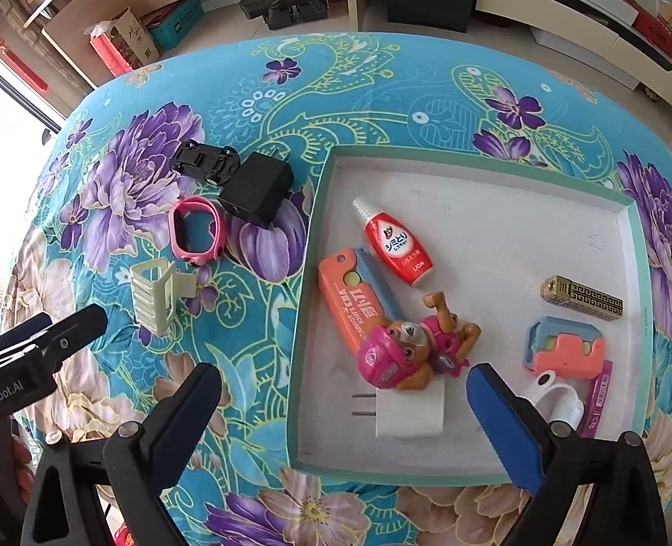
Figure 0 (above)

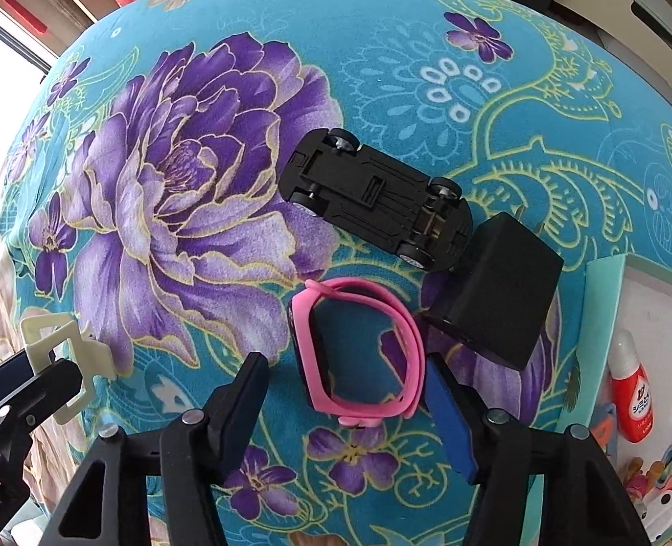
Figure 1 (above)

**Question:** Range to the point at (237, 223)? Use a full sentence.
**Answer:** The point at (237, 223) has a depth from the camera of 13.3 centimetres.

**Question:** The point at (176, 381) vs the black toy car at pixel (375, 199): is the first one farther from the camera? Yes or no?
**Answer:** yes

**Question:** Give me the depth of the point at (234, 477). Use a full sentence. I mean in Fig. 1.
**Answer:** The point at (234, 477) lies at roughly 11.8 centimetres from the camera.

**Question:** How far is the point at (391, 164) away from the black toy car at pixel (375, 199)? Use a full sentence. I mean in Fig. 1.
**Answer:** A string stretched from the point at (391, 164) to the black toy car at pixel (375, 199) would measure 1.7 centimetres.

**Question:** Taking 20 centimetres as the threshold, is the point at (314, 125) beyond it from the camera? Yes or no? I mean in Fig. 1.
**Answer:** no

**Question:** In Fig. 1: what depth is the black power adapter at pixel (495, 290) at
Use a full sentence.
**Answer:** The black power adapter at pixel (495, 290) appears at a camera distance of 9.7 centimetres.

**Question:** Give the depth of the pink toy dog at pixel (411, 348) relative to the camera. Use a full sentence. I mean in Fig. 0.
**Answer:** Looking through the camera, the pink toy dog at pixel (411, 348) is about 14.9 centimetres away.

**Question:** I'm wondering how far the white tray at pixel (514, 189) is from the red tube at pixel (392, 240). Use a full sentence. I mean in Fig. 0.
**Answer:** As the crow flies, the red tube at pixel (392, 240) to the white tray at pixel (514, 189) is 12.5 centimetres.

